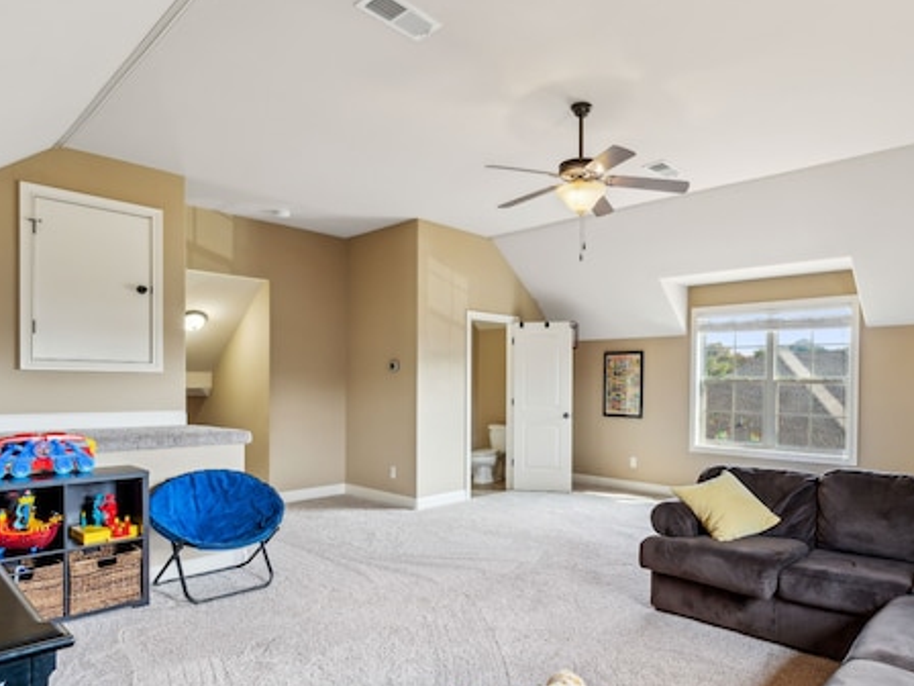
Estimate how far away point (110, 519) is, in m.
3.38
